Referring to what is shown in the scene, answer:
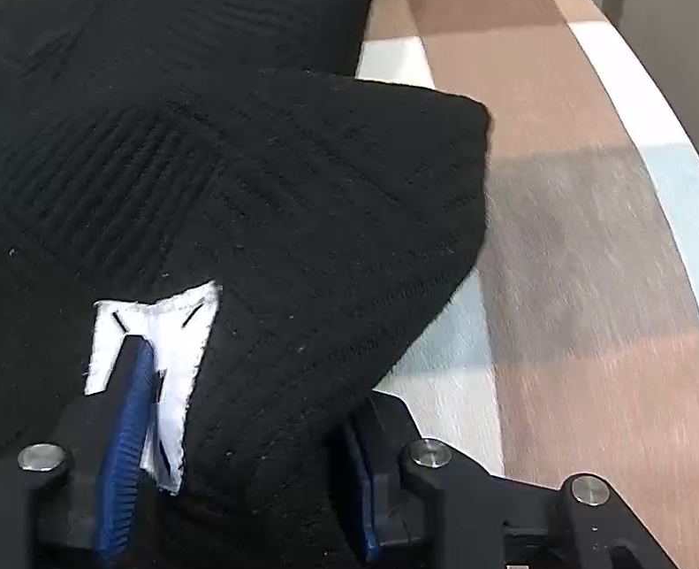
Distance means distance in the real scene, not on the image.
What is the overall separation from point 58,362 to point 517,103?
0.172m

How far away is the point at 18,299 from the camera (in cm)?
13.7

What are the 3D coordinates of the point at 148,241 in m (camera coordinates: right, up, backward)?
(-0.055, 0.012, -0.142)

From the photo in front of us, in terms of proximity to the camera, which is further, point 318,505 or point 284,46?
point 284,46

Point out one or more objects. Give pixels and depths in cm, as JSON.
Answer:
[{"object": "white care label", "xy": [156, 329], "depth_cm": 13.0}]

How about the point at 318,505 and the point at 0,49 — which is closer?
the point at 318,505

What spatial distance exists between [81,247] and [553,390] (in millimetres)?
138

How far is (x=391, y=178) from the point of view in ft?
0.445

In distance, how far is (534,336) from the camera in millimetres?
144

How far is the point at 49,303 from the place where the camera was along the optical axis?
0.447 ft

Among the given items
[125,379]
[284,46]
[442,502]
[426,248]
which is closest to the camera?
[442,502]

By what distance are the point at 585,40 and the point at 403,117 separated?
0.368ft

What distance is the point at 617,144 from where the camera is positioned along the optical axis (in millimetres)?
169

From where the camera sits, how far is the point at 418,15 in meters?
0.211

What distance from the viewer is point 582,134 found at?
0.565 ft

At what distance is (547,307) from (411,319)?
0.162 feet

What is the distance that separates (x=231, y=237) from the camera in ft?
0.446

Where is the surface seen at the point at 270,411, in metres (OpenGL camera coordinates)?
(-0.016, -0.027, -0.109)
